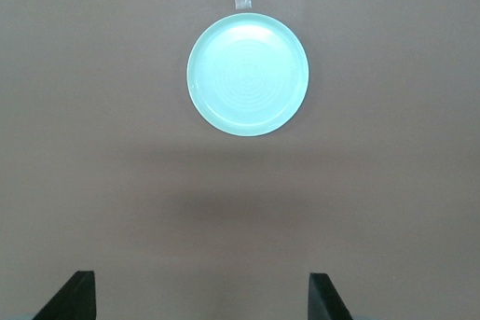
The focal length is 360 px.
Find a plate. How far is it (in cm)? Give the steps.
Position in the image: (248, 74)
Edge pixels: (247, 13), (247, 135)
Size in pixels = 135 − 13 = 122 px
Real size ≈ 18.4 cm
Depth = focal length × real size ÷ size in pixels = 360 × 18.4 ÷ 122 = 54.3 cm
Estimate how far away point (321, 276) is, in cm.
14.4
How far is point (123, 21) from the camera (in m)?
0.552
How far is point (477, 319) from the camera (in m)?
0.622
